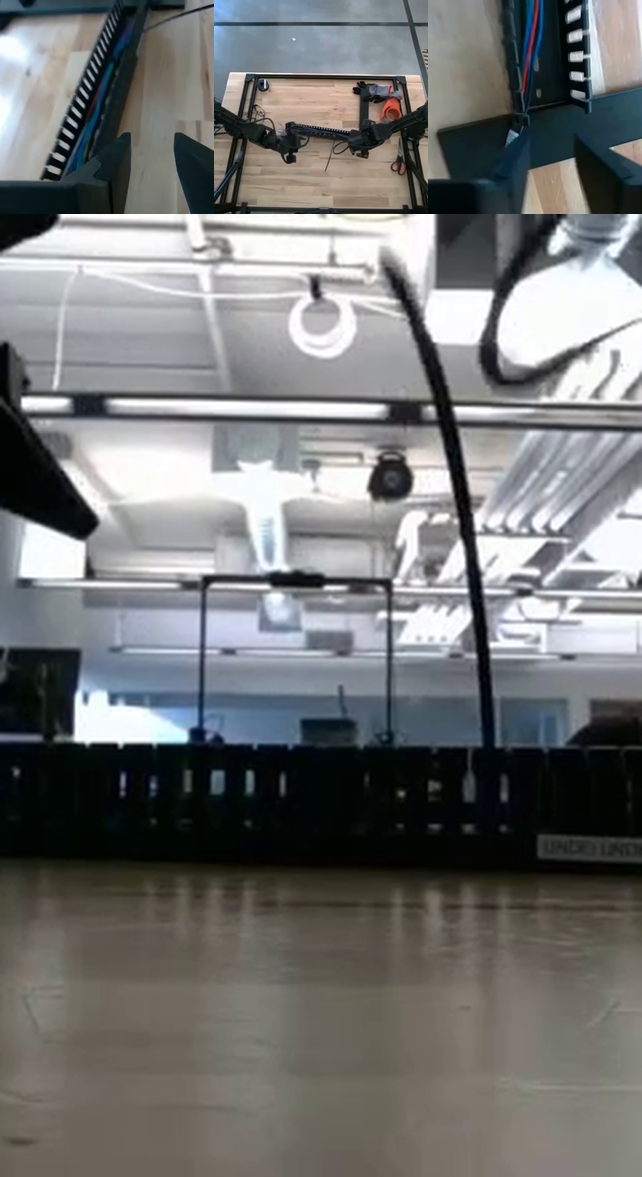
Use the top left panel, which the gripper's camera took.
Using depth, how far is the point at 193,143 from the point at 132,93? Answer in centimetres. 19.2 centimetres
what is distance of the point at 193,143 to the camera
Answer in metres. 0.084 metres
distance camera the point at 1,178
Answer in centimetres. 27.4 centimetres
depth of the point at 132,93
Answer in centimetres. 27.3 centimetres
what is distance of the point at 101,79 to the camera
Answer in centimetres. 27.4 centimetres
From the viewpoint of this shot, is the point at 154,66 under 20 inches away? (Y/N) Y
